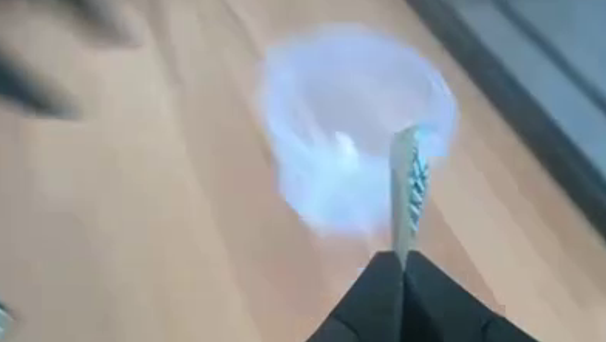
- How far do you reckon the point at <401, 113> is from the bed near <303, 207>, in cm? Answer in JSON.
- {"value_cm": null}
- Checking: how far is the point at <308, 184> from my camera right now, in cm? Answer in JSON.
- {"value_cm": 28.2}
